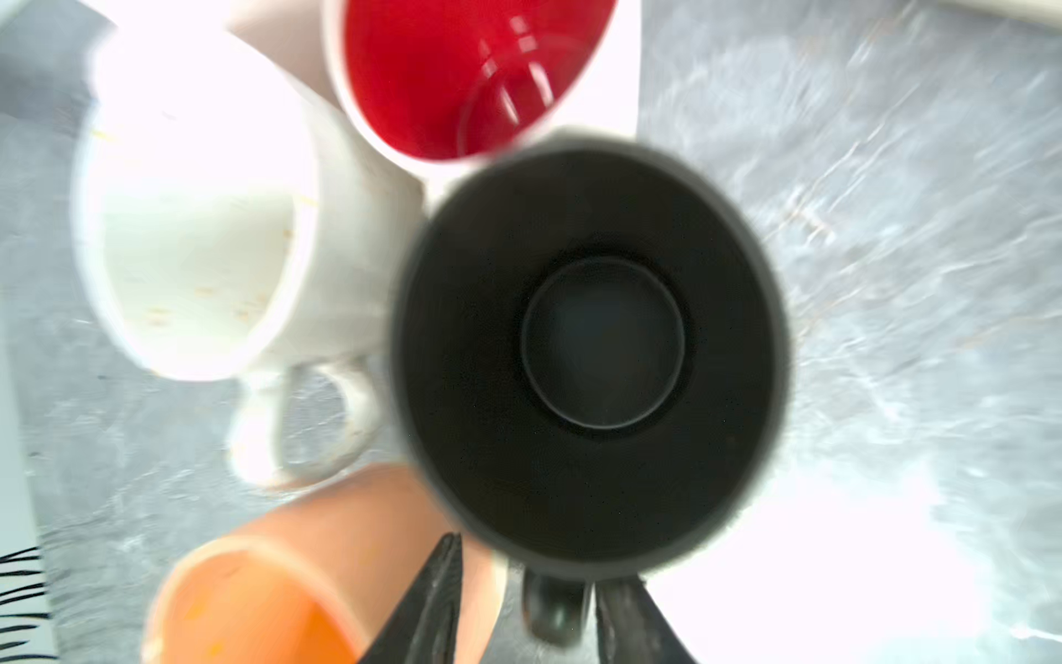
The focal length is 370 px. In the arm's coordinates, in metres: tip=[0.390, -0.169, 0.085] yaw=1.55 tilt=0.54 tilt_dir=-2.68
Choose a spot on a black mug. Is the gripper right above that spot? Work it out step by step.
Black mug: pixel (592, 342)
Going straight down, the gripper lands at: (570, 458)
Error right in the picture ≈ 0.011 m
Error up in the picture ≈ 0.049 m
Picture right, in the arm's axes = (cos(yaw), sin(yaw)) = (cos(1.55), sin(1.55)) = (0.021, 1.000)
Picture up, in the arm's axes = (-sin(yaw), cos(yaw)) = (-1.000, 0.021)
Move = error right × picture right + error up × picture up = 0.011 × (0.021, 1.000) + 0.049 × (-1.000, 0.021) = (-0.049, 0.012) m
Target = tip + move = (0.390, -0.169) + (-0.049, 0.012) = (0.341, -0.157) m
Distance to move = √((-0.049)² + 0.012²) = 0.050 m
Lined up (within 0.02 m)? 0.050 ≥ 0.02, so no
